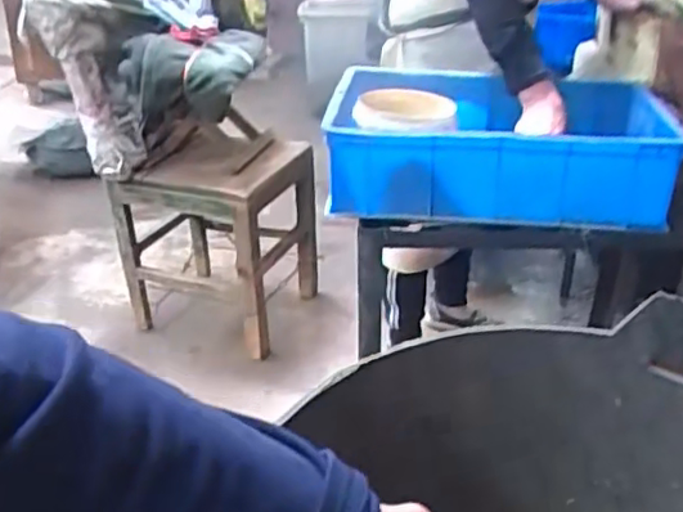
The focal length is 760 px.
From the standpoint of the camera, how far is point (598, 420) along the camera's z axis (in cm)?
49.7

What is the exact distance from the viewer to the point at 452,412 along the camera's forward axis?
504mm

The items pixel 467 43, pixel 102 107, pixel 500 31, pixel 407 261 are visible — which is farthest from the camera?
pixel 102 107

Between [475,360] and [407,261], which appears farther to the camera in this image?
[407,261]

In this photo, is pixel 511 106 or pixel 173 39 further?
pixel 173 39

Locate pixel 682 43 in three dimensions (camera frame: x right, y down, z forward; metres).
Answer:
(0.612, -0.382, 1.381)

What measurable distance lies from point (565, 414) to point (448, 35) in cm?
113.7

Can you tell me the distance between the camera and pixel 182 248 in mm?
2894

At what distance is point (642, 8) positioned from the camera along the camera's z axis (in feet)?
4.84

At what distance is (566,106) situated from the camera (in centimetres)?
128.9

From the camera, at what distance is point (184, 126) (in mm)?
2095

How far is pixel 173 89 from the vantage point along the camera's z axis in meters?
1.84

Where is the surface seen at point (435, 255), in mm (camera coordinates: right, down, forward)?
(224, -1, 1824)

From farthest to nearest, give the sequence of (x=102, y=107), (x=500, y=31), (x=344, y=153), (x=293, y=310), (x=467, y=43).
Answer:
1. (x=293, y=310)
2. (x=102, y=107)
3. (x=467, y=43)
4. (x=500, y=31)
5. (x=344, y=153)

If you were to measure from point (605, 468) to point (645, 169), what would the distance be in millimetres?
700

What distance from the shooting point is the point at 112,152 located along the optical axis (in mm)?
2012

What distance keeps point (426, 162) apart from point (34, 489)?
93.4cm

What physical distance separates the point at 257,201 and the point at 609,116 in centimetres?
101.8

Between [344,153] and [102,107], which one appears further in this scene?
[102,107]

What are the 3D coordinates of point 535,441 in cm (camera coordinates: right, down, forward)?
(13.1, 12.6, 51.4)

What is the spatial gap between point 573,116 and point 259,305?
3.401 feet

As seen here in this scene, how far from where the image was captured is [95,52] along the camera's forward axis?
1.90 meters

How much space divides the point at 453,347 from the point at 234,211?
1424 millimetres
